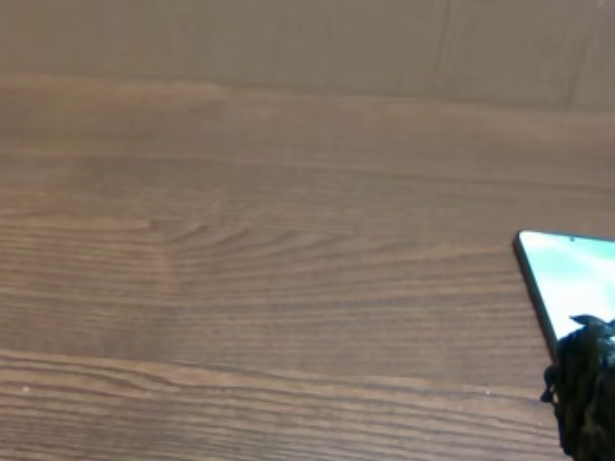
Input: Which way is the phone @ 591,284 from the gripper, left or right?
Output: Right, as far as I can tell.
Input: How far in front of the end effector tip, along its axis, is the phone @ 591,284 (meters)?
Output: Roughly 0.216 m ahead of the tips.
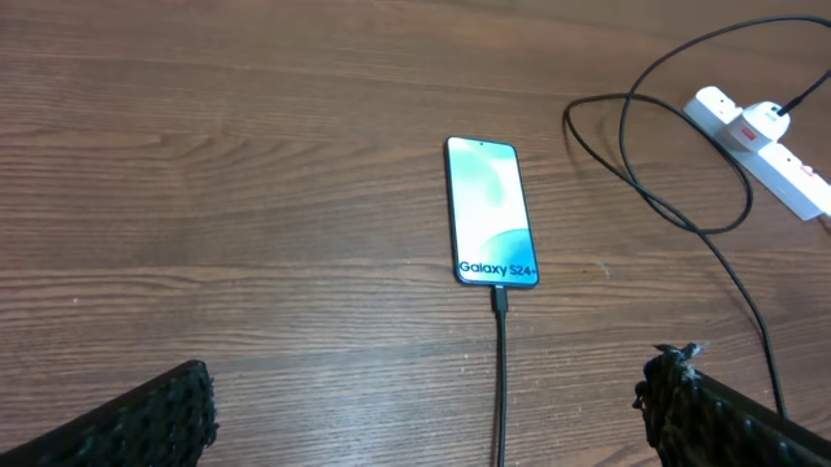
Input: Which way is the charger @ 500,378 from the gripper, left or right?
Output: Right, as far as I can tell.
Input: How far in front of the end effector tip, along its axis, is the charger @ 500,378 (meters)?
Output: Roughly 0.171 m ahead of the tips.
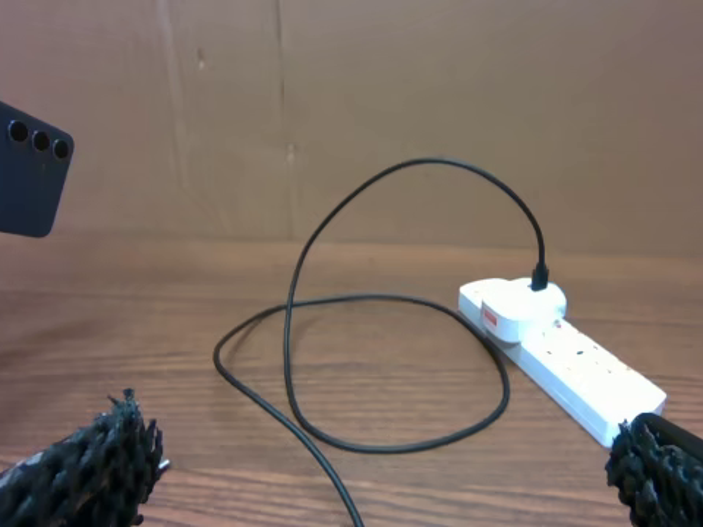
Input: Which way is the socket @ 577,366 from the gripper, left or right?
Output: Right, as far as I can tell.
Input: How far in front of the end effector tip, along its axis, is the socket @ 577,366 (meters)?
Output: Roughly 0.223 m ahead of the tips.
